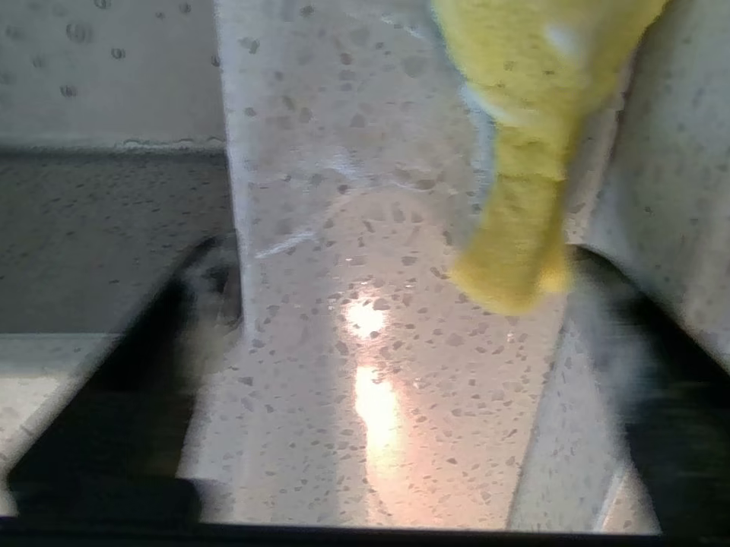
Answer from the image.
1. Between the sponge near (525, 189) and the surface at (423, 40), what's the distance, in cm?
4.3
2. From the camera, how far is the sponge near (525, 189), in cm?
12.1
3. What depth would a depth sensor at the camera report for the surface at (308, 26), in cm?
10.9
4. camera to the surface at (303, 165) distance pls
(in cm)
12.4
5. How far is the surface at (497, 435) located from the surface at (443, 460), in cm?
2.1
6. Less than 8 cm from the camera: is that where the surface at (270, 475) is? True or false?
false
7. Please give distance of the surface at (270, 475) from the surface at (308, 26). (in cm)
14.5
